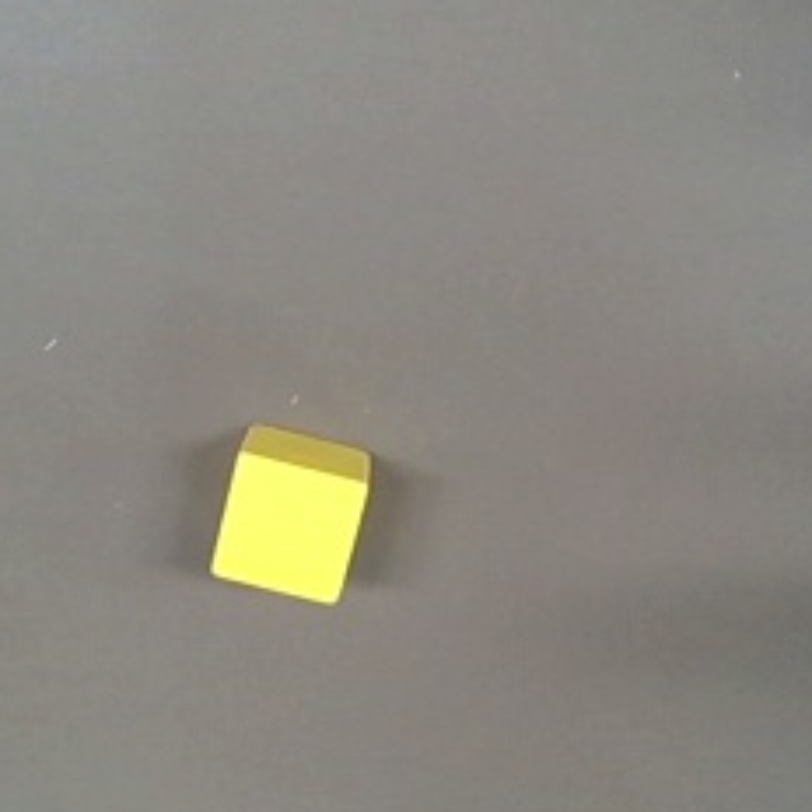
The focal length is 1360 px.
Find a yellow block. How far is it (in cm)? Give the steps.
Position in the image: (302, 484)
Edge pixels: (273, 591), (312, 438)
Span in pixels = sqrt((312 - 273)**2 + (591 - 438)**2) = 158 px
Real span ~ 6.0 cm
Depth = focal length * real span / span in pixels = 1360 * 6.0 / 158 = 51.6 cm
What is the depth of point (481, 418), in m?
0.54
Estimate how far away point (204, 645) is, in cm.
56.5
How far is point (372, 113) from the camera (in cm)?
51.8
